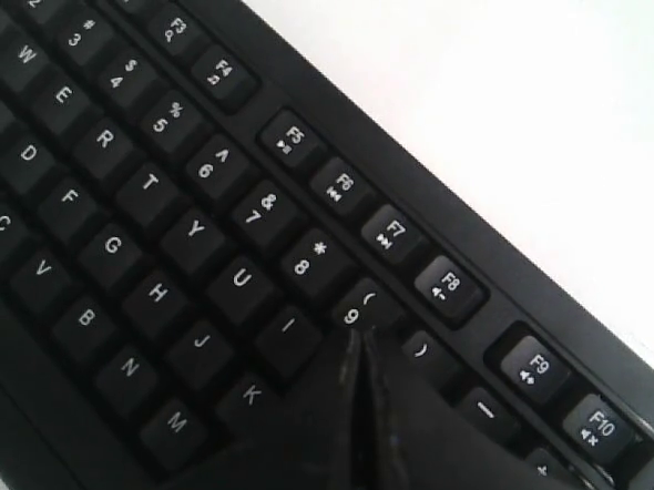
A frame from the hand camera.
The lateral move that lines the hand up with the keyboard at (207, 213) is 41 mm to the left.
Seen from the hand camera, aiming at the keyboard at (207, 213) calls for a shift up.
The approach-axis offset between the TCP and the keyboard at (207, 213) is 44 mm.
